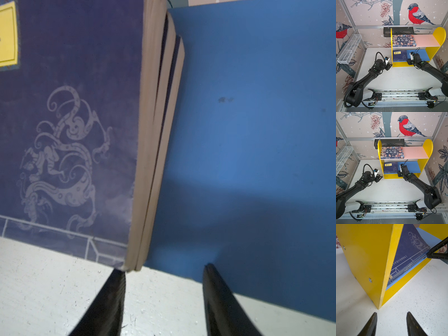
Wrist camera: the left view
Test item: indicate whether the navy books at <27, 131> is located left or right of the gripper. left
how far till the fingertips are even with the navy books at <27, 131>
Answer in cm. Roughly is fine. 4 cm
